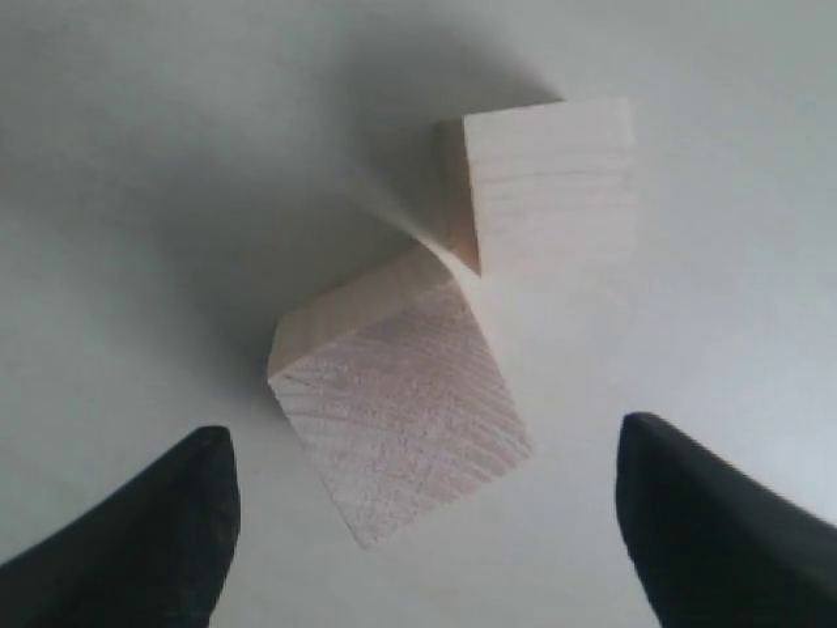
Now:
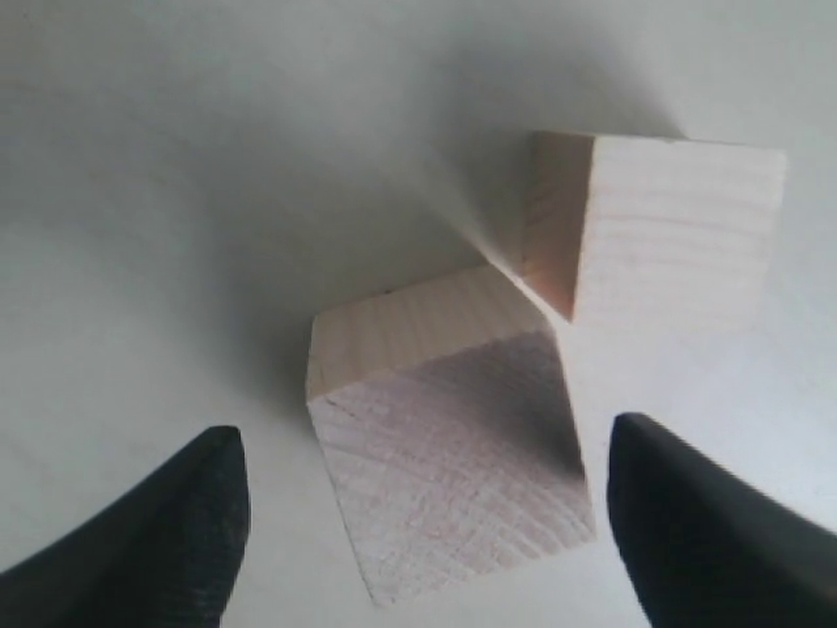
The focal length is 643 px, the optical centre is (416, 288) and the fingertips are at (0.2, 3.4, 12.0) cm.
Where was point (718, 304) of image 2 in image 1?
[602, 237]
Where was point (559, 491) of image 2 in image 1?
[493, 418]
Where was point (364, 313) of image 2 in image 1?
[315, 304]
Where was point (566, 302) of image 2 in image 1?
[476, 260]
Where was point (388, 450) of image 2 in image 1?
[344, 409]
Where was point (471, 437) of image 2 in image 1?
[410, 385]
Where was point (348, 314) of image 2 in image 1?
[305, 310]
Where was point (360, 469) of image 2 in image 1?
[324, 429]
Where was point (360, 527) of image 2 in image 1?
[334, 480]
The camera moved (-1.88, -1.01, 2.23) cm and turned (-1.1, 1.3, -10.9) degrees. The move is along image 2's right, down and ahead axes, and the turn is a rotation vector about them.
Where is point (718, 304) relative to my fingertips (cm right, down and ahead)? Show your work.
In image 1: (602, 237)
Lens distortion: small
With the camera's turn undone = (602, 237) rotated by (1.1, -1.3, 10.9) degrees = (594, 260)
Disparity in x = 594 - 718 = -124 px
Pixels from centre = 594 - 416 = 178 px
Depth = (focal length · move right - pixels from centre · move ahead) / disparity = (643 · (-1.88) - 178 · 2.23) / (-124) = (-1208.84 - 396.94) / (-124) = -1605.78 / (-124) = 12.9 cm
Right of the camera = (x - centre x) · depth / focal length = (718 - 416) · 12.9 / 643 = 6.1 cm
Down from the camera = (y - centre y) · depth / focal length = (304 - 288) · 12.9 / 643 = 0.3 cm
Offset = (right, down, depth) - fingertips = (6.1, 0.3, 12.9) - (0.2, 3.4, 12.0) = (5.9, -3.1, 0.9) cm
Between the fingers? no
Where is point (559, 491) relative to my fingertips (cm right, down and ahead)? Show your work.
In image 1: (493, 418)
Lens distortion: small
With the camera's turn undone = (493, 418) rotated by (1.1, -1.3, 10.9) degrees = (453, 416)
Disparity in x = 453 - 559 = -106 px
Pixels from centre = 453 - 416 = 37 px
Depth = (focal length · move right - pixels from centre · move ahead) / disparity = (643 · (-1.88) - 37 · 2.23) / (-106) = (-1208.84 - 82.51) / (-106) = -1291.35 / (-106) = 12.2 cm
Right of the camera = (x - centre x) · depth / focal length = (559 - 416) · 12.2 / 643 = 2.7 cm
Down from the camera = (y - centre y) · depth / focal length = (491 - 288) · 12.2 / 643 = 3.9 cm
Offset = (right, down, depth) - fingertips = (2.7, 3.9, 12.2) - (0.2, 3.4, 12.0) = (2.5, 0.5, 0.2) cm
Between the fingers? maybe
